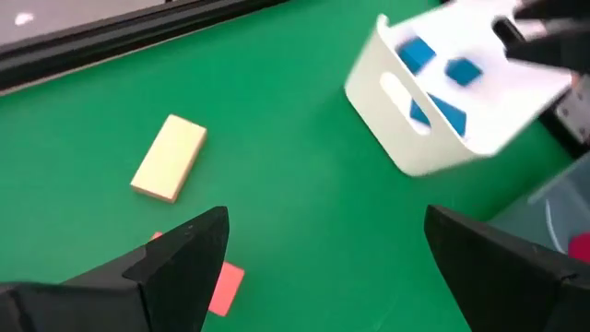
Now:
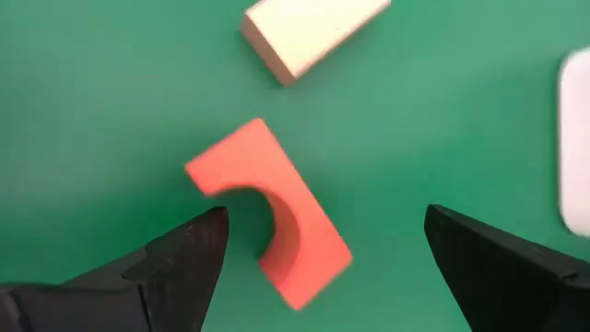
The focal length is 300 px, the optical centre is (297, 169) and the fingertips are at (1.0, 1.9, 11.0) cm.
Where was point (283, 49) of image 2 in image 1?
[157, 188]
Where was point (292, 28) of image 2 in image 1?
[157, 175]
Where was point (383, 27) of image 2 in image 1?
[214, 145]
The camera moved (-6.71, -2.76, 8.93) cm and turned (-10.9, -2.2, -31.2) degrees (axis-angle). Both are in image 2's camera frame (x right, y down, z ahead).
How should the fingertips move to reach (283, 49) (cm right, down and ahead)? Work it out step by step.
Match in image 1: (157, 188)
Lens distortion: small
Corrected for the turn = (157, 188) rotated by (10.9, 2.2, 31.2) degrees = (192, 60)
Disparity in x = 192 - 283 = -91 px
Pixels from centre = 192 - 297 = -105 px
Depth = (focal length * move right - pixels from centre * move ahead) / disparity = (300 * (-6.71) - (-105) * 8.93) / (-91) = (-2013 - (-937.65)) / (-91) = -1075.35 / (-91) = 11.8 cm
Right of the camera = (x - centre x) * depth / focal length = (283 - 297) * 11.8 / 300 = -0.6 cm
Down from the camera = (y - centre y) * depth / focal length = (49 - 169) * 11.8 / 300 = -4.7 cm
Offset = (right, down, depth) - fingertips = (-0.6, -4.7, 11.8) - (1.0, 1.9, 11.0) = (-1.6, -6.6, 0.8) cm
Between the fingers? no
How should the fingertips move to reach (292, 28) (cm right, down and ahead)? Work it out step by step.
Match in image 1: (157, 175)
Lens distortion: small
Corrected for the turn = (157, 175) rotated by (10.9, 2.2, 31.2) degrees = (198, 48)
Disparity in x = 198 - 292 = -94 px
Pixels from centre = 198 - 297 = -99 px
Depth = (focal length * move right - pixels from centre * move ahead) / disparity = (300 * (-6.71) - (-99) * 8.93) / (-94) = (-2013 - (-884.07)) / (-94) = -1128.93 / (-94) = 12.0 cm
Right of the camera = (x - centre x) * depth / focal length = (292 - 297) * 12.0 / 300 = -0.2 cm
Down from the camera = (y - centre y) * depth / focal length = (28 - 169) * 12.0 / 300 = -5.6 cm
Offset = (right, down, depth) - fingertips = (-0.2, -5.6, 12.0) - (1.0, 1.9, 11.0) = (-1.2, -7.5, 1.0) cm
Between the fingers? no
